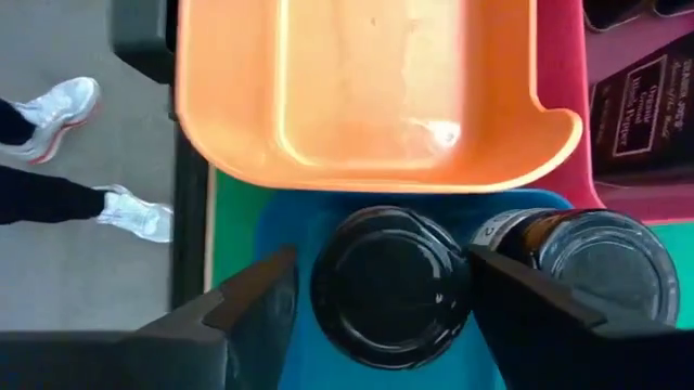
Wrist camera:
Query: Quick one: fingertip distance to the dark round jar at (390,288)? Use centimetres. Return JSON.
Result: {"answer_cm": 1.7}
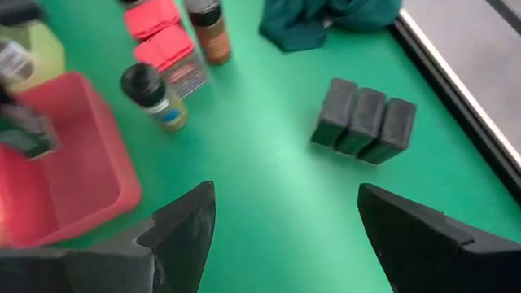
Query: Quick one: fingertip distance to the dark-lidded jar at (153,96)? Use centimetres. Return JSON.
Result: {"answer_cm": 22.8}
